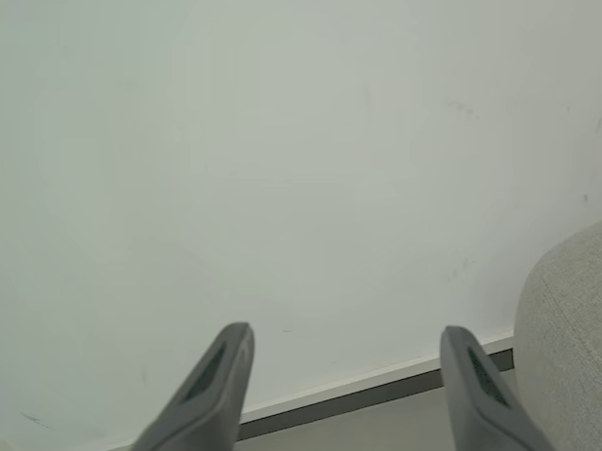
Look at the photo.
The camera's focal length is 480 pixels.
(1) whats closer to the camera the surface at x=565, y=322 or the surface at x=586, y=94
Solution: The surface at x=565, y=322 is nearer.
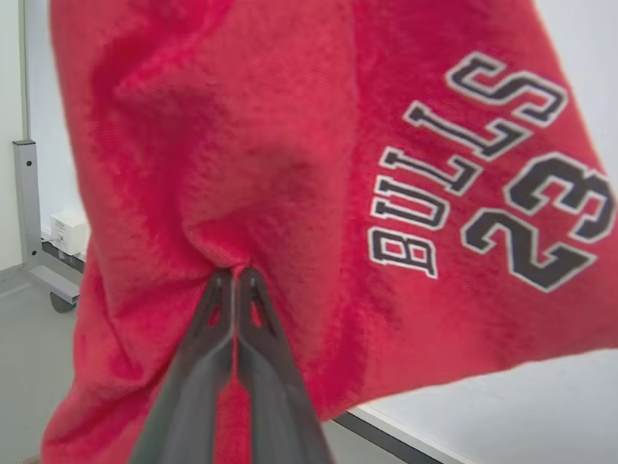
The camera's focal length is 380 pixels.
(2) whats closer to the camera the surface at x=32, y=16 or the surface at x=605, y=19
Solution: The surface at x=605, y=19 is nearer.
